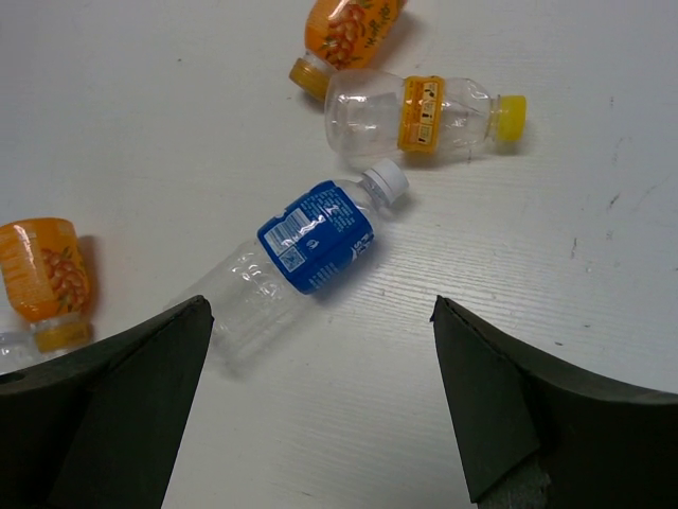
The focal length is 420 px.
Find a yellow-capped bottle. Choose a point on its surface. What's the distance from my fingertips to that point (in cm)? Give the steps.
Where the fingertips would meet: pixel (321, 307), depth: about 14.9 cm
Yellow-capped bottle: pixel (379, 113), depth: about 30.1 cm
Ahead = object depth - fingertip depth = 30.1 - 14.9 = 15.2 cm
Right of the fingertips: about 3.6 cm
Down from the fingertips: about -12.3 cm
Total distance = sqrt(ahead^2 + right^2 + down^2) = sqrt(15.2^2 + 3.6^2 + (-12.3)^2) = 19.9 cm
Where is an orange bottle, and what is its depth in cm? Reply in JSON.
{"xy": [40, 259], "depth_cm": 36.1}
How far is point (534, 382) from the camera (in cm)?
7.6
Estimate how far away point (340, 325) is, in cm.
32.7
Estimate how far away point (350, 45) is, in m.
0.323
